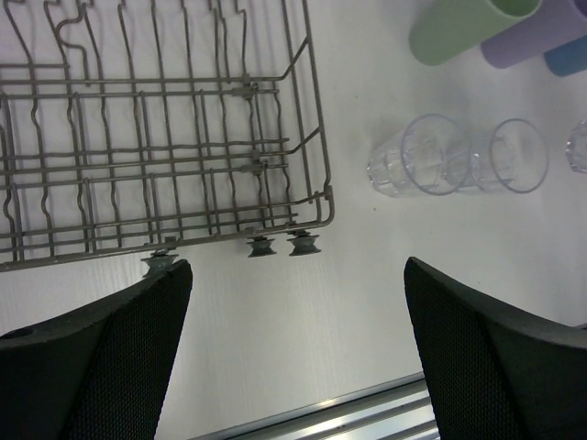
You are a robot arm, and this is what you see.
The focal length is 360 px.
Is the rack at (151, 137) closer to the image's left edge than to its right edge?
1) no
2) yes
2
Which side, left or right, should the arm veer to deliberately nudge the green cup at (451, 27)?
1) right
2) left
1
